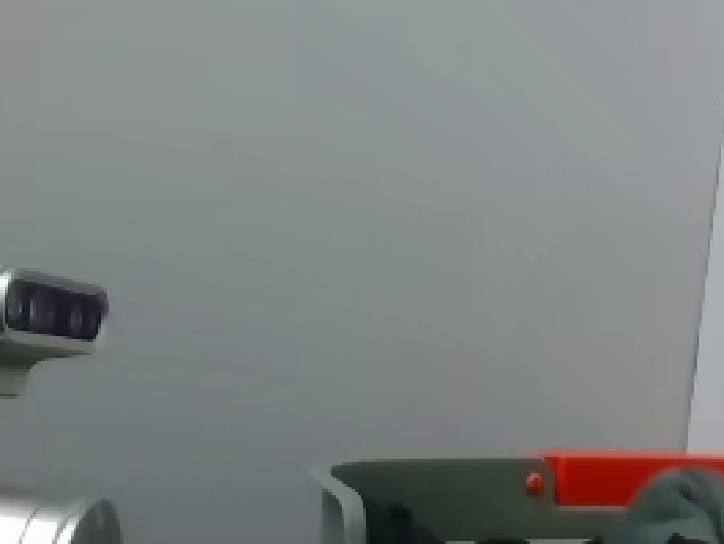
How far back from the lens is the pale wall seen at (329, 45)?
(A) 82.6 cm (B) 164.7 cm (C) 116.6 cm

(A)

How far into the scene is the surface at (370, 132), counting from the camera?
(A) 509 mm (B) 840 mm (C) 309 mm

(B)

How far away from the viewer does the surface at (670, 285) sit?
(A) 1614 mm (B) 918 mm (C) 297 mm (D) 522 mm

(B)

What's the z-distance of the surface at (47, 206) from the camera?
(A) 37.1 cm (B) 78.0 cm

(B)

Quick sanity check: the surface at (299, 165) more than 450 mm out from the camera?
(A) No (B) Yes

(B)

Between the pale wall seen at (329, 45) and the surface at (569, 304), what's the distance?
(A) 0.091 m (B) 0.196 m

(B)

